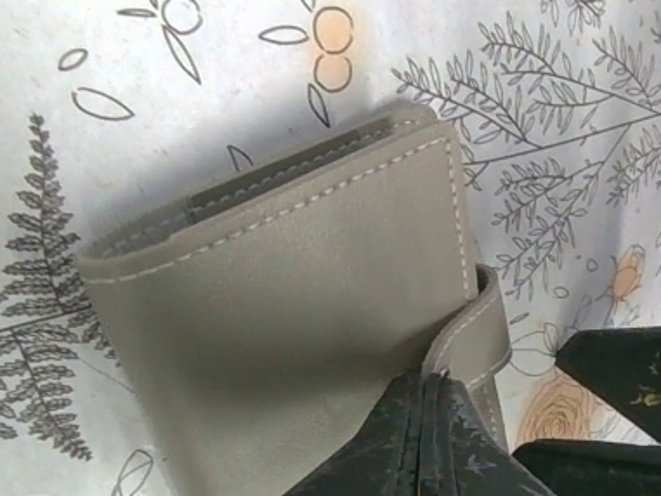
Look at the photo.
Can you tell me whether the spot at (118, 52) or the spot at (505, 219) is closer to the camera? spot at (118, 52)
I want to know how far the spot at (285, 307) is from the spot at (276, 482). Give it in mm. Just the number. 36
Checking: how far is the spot at (285, 307) from my camera right now in mm? Just the number. 131
Which sits in front relative to the camera, the spot at (571, 165) or the spot at (238, 311)? spot at (238, 311)
distance from camera to the spot at (276, 482) in mm? Just the number. 142
At what distance from the camera does the spot at (84, 221) appear in mm? Just the number. 133
